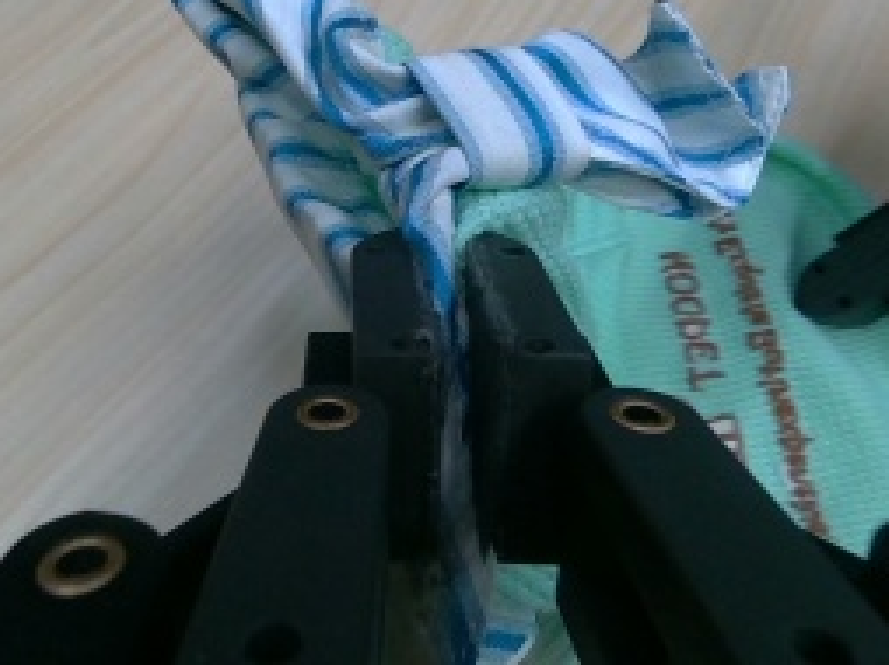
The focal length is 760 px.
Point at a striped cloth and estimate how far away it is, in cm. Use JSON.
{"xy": [383, 131], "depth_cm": 10.7}
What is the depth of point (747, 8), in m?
0.295
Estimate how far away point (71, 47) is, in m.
0.275
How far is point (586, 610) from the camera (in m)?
0.071
